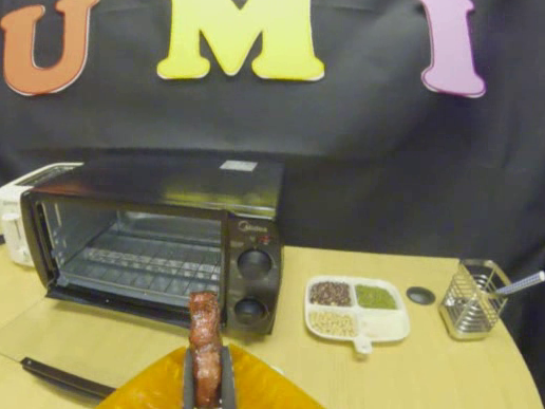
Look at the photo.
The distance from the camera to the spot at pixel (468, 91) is 62.3 cm.
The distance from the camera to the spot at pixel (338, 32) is 61.8 cm.
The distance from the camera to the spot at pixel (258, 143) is 70.7 cm.
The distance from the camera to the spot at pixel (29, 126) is 68.3 cm.
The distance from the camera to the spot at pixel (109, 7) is 59.0 cm.
